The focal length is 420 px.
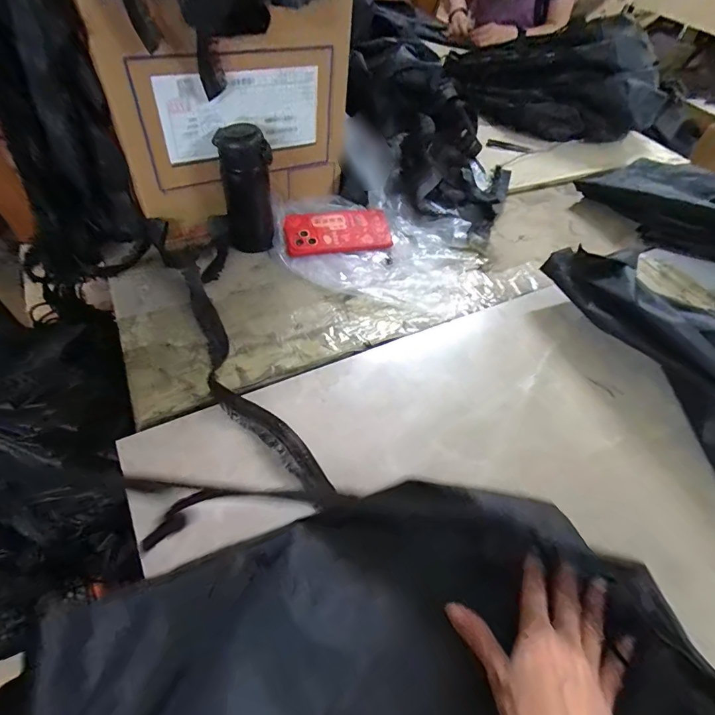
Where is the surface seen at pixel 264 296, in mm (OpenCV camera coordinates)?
(-126, -83, 577)

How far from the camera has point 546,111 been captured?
925 mm

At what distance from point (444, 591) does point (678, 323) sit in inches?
14.60

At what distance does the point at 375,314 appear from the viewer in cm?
57.4

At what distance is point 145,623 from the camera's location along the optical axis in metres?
0.215

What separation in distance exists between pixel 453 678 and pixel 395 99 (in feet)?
2.702

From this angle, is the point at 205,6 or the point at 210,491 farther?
the point at 205,6

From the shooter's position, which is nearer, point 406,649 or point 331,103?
point 406,649

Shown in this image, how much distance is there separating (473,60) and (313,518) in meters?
1.117

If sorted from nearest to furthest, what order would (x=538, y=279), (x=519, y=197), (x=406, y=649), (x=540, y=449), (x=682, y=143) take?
(x=406, y=649) → (x=540, y=449) → (x=538, y=279) → (x=519, y=197) → (x=682, y=143)

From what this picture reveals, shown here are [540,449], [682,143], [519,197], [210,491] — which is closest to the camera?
[210,491]

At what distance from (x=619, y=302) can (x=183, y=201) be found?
57.5 centimetres

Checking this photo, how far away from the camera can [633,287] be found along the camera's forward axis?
49.7 cm

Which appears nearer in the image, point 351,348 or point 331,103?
point 351,348

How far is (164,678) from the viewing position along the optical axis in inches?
8.54

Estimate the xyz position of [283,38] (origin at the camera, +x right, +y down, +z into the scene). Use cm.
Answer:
(-9.0, -38.9, 51.6)

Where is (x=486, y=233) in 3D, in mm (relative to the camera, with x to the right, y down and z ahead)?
(214, -205, 702)

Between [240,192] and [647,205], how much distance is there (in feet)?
2.152

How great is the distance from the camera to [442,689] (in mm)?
312

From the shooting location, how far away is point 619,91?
868 mm

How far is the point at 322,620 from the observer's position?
1.045 feet

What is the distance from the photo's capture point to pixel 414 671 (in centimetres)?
31.7

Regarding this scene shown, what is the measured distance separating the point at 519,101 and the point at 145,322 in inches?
36.50
